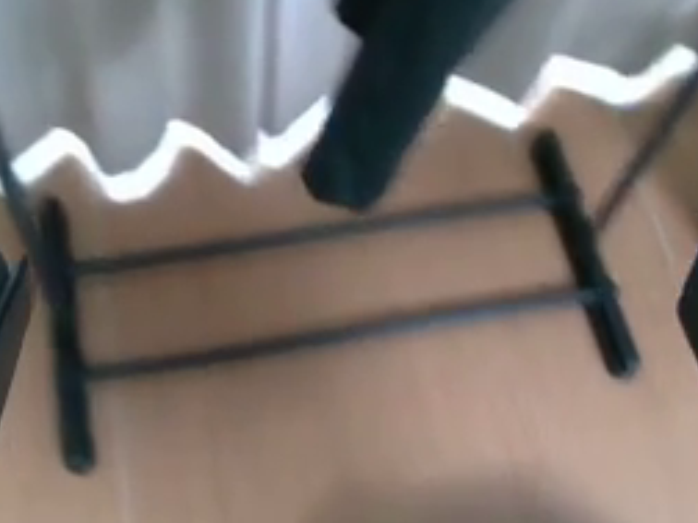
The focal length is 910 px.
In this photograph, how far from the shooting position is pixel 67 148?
1.400 m

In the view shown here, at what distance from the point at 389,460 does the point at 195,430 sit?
0.267 m

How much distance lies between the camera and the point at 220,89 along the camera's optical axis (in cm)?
131.5

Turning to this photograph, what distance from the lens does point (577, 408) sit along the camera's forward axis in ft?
4.243

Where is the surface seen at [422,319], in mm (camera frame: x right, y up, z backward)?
(103, -86, -1328)

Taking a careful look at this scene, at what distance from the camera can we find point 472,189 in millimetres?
1467

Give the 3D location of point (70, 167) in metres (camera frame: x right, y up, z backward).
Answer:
(-0.440, 0.147, -1.410)

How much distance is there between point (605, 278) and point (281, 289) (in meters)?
0.480

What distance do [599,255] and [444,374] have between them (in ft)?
1.001

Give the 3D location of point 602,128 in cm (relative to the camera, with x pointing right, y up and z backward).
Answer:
(41.6, 21.9, -155.6)

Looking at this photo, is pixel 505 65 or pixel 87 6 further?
pixel 505 65

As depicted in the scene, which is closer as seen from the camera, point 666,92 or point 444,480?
point 444,480

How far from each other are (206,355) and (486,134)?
602 millimetres

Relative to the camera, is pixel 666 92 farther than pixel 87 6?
Yes

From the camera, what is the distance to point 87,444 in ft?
3.859

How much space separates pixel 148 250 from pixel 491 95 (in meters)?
0.619

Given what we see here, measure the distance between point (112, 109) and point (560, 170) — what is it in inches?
27.38

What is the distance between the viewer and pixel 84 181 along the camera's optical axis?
1.404 meters

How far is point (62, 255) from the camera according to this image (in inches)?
51.87

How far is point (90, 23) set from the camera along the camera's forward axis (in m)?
1.131

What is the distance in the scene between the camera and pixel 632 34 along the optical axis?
58.51 inches
